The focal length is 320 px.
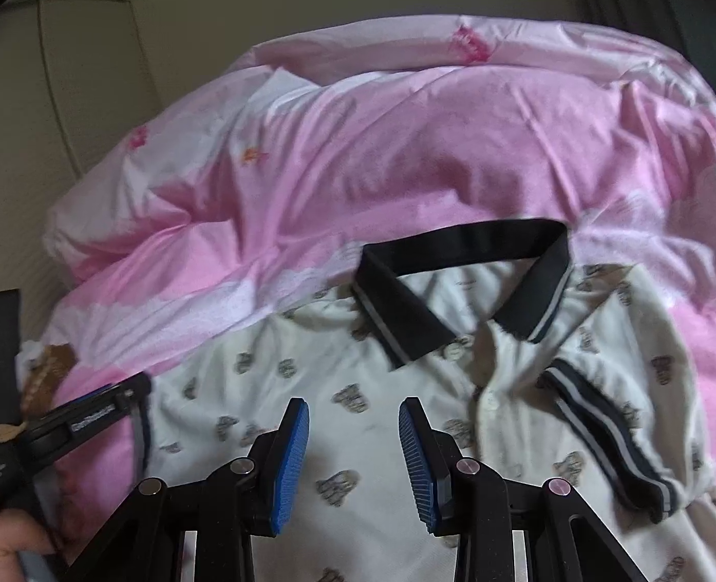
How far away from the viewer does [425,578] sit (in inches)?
3.64

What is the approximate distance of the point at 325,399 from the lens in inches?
7.36

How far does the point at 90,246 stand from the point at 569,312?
2.342 ft

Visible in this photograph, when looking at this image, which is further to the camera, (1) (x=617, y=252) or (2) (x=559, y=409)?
(1) (x=617, y=252)

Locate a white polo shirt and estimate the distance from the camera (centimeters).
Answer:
(348,394), 18.7 centimeters

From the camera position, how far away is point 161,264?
384 millimetres

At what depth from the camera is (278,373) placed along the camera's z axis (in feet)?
0.711

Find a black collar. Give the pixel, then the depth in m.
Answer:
[460,256], 0.236 m

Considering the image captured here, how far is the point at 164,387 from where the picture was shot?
0.228 m

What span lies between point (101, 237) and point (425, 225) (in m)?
0.551

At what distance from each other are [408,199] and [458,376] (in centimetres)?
19.5

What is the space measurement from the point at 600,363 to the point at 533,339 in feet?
0.166

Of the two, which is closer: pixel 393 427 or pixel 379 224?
pixel 393 427

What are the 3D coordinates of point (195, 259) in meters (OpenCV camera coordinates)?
(-0.214, -0.046, 0.381)

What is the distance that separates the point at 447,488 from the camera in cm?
6.6

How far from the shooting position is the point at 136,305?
339mm

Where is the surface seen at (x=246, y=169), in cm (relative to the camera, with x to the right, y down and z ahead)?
(-14.8, -16.6, 38.7)

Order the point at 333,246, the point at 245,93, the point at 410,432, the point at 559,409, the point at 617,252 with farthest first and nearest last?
the point at 245,93
the point at 333,246
the point at 617,252
the point at 559,409
the point at 410,432

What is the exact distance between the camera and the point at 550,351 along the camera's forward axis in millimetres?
175

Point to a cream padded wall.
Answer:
(66, 96)
